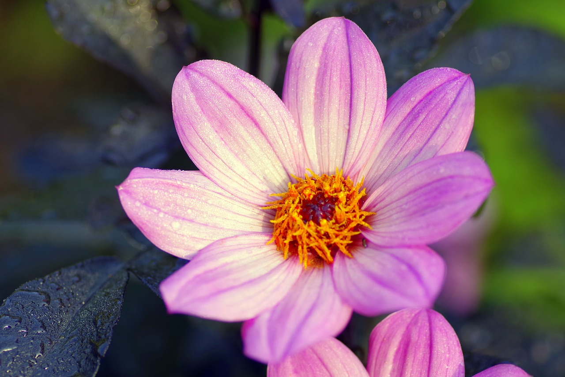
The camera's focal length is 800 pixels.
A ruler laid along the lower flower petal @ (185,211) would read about thirty-four millimetres.
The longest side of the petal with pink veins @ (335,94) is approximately thirty-six millimetres.
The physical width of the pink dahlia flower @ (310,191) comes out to seventy-nine millimetres.
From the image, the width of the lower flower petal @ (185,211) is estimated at nineteen millimetres.
